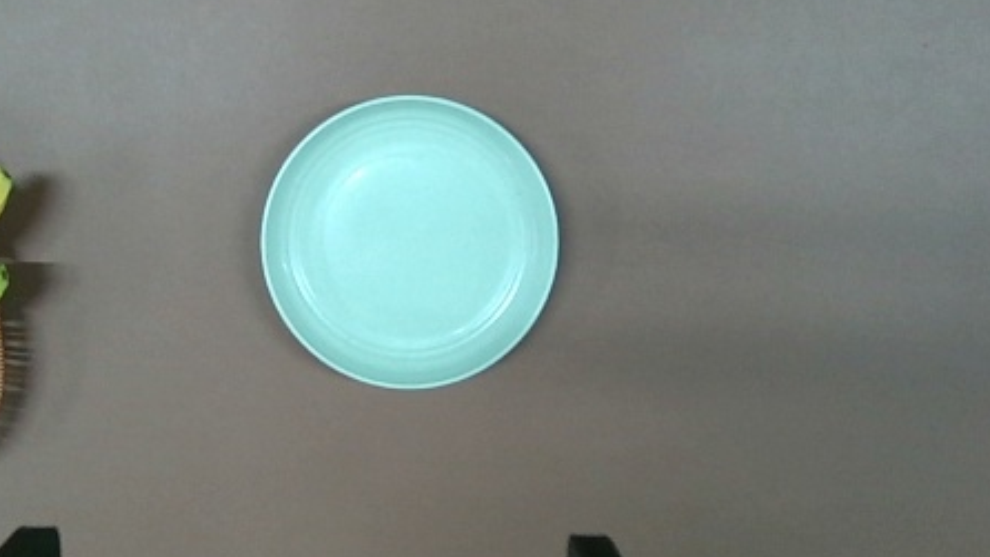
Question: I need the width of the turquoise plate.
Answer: Approx. 19.8 centimetres

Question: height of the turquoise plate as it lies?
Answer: Approx. 2.0 centimetres

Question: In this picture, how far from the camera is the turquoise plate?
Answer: Approx. 59.7 centimetres

